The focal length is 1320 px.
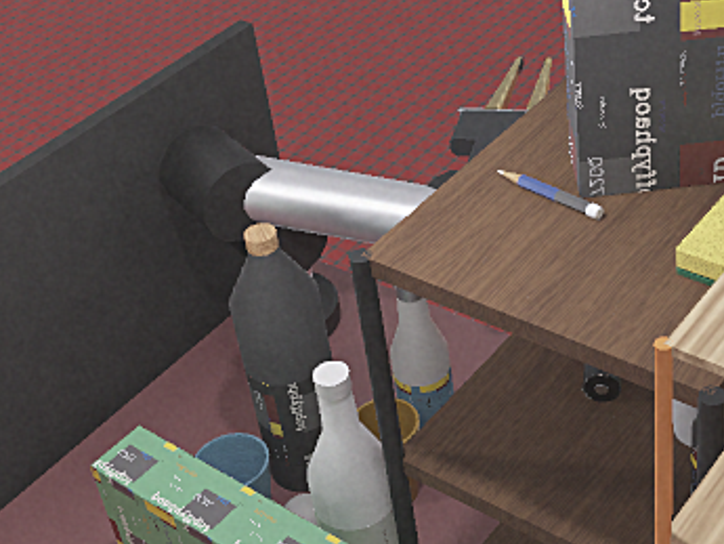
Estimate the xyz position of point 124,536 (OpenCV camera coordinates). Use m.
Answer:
(-0.214, 0.240, 1.250)

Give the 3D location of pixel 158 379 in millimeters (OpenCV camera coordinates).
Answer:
(-237, 124, 1593)

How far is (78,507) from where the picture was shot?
1.45 meters

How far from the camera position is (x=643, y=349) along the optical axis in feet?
2.85

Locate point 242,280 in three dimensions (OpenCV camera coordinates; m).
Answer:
(-0.114, 0.007, 1.284)

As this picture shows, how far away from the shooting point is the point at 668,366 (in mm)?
667

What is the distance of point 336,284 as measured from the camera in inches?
66.34

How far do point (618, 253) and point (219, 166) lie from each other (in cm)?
58.6

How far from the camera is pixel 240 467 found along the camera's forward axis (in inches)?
55.05

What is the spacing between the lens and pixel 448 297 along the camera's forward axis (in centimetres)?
94.9

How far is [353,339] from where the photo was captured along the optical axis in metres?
1.60

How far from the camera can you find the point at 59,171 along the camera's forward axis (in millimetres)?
1402

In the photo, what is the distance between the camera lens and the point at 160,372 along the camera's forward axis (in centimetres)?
162.8
